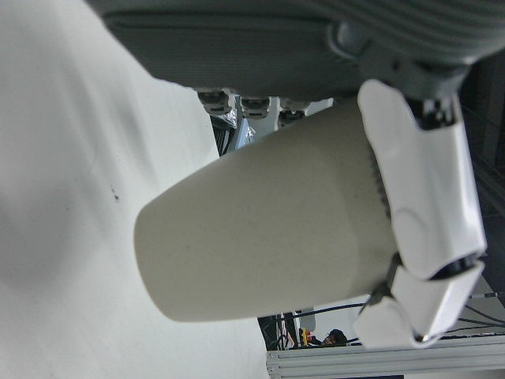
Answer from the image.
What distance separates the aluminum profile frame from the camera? about 72.7 centimetres
